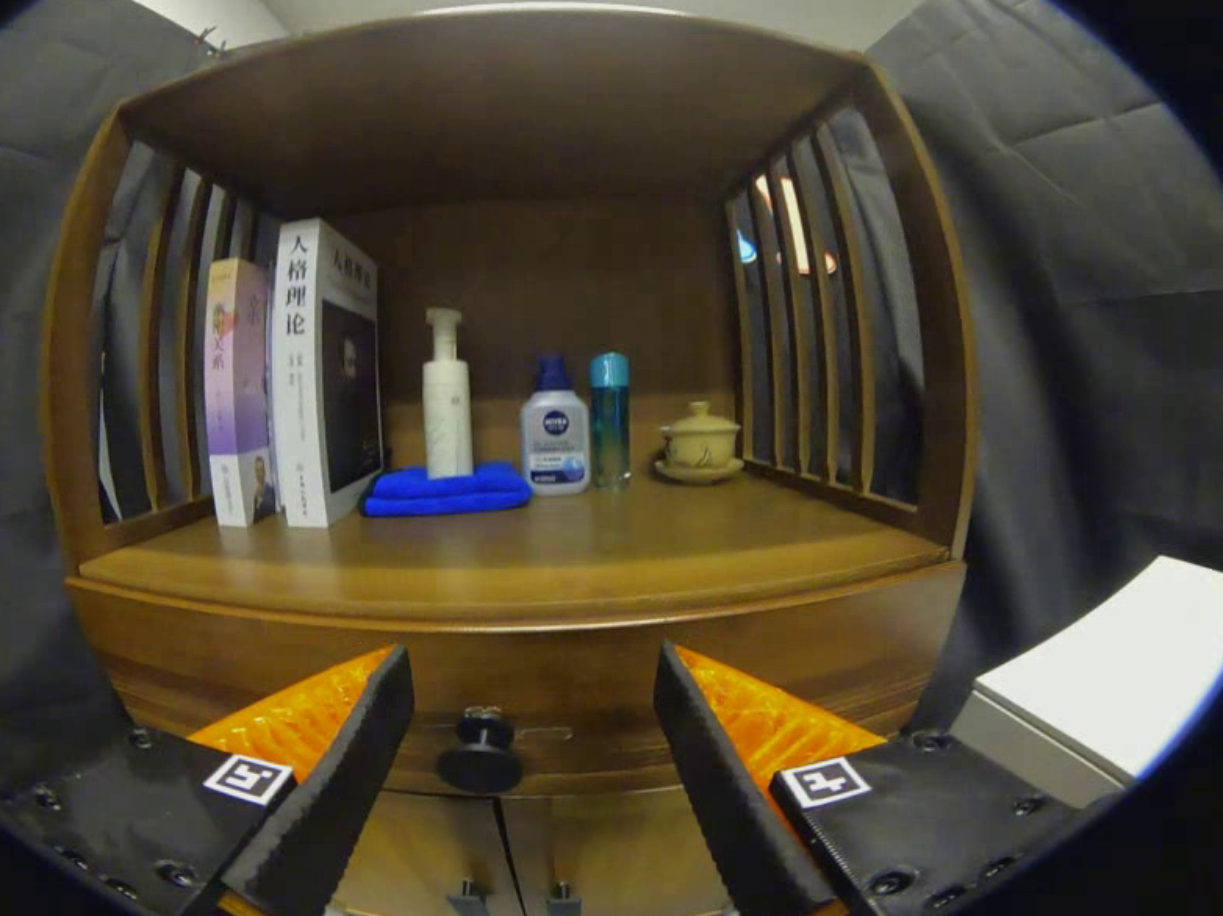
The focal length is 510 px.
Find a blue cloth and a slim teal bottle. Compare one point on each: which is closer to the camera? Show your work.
Blue cloth: pixel (407, 496), depth: about 39.3 cm
Slim teal bottle: pixel (609, 366), depth: about 46.2 cm
Comparison: 39.3 < 46.2
Closer to the camera: blue cloth
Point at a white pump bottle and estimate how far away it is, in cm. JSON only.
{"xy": [449, 410], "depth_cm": 45.2}
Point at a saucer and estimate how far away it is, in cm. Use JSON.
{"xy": [699, 475], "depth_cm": 47.0}
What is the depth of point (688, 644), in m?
0.212
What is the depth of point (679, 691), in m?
0.120
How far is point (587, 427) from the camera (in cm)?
45.8
